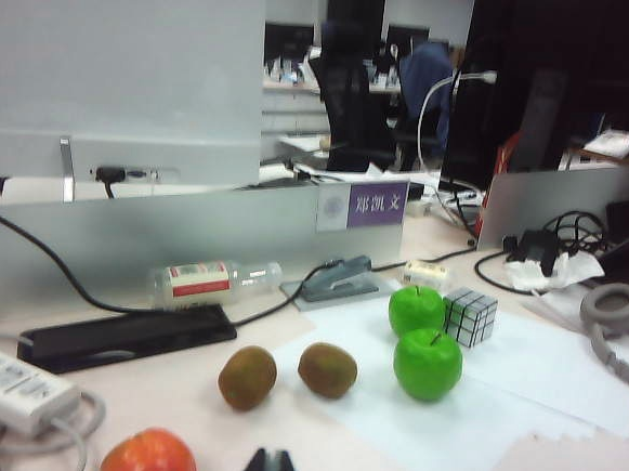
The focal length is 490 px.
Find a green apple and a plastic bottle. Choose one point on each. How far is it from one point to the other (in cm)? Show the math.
Green apple: at (427, 362), depth: about 55.9 cm
Plastic bottle: at (206, 282), depth: about 71.8 cm
Difference across the image: about 30.0 cm
Depth difference = 71.8 - 55.9 = 15.9 cm
Total distance = sqrt(difference across the image^2 + depth difference^2) = sqrt(30.0^2 + 15.9^2) = 34.0 cm
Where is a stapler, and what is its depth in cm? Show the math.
Position in the image: (348, 278)
Opposite edges: (335, 267), (340, 296)
Apparent size = sqrt((340 - 335)^2 + (296 - 267)^2) = 29 px
Physical size: about 5.0 cm
Distance = focal length * physical size / apparent size = 490 * 5.0 / 29 = 84.5 cm
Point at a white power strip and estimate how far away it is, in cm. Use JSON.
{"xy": [13, 392], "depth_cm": 49.0}
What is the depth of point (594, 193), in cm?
115.6
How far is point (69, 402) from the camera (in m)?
0.505
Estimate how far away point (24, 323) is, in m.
0.681
